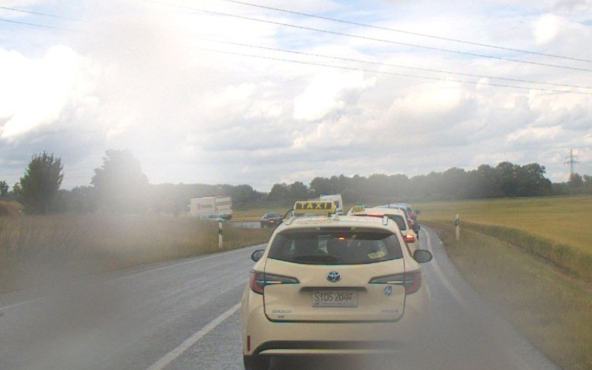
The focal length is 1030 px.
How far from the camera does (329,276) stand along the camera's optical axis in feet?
28.6

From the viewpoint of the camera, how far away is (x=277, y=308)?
28.8 ft

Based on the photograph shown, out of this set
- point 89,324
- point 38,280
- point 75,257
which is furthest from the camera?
point 75,257

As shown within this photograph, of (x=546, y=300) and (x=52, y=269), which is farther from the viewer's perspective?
(x=52, y=269)

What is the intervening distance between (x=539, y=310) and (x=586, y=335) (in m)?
3.53

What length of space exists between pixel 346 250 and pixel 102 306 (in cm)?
854

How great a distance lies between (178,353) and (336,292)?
10.1ft

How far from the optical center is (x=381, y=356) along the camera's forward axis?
8.60 metres

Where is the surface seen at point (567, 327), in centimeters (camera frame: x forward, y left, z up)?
(1289, -343, -172)

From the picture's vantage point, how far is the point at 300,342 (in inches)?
340

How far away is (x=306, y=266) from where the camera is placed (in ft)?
28.8

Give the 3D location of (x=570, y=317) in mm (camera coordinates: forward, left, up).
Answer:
(13811, -3723, -1710)

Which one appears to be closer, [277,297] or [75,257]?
[277,297]

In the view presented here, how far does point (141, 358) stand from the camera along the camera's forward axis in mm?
10973

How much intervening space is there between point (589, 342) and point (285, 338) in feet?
14.6

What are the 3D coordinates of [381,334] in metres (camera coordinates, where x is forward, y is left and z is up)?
(8.62, -0.72, -1.19)

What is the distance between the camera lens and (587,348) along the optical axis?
10.7 meters

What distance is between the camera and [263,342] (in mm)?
8719

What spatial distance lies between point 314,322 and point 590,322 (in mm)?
6064

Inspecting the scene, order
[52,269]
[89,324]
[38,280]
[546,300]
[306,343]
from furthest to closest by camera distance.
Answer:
[52,269]
[38,280]
[546,300]
[89,324]
[306,343]

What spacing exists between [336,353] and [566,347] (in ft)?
10.5

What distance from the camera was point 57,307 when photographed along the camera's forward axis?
56.1 feet
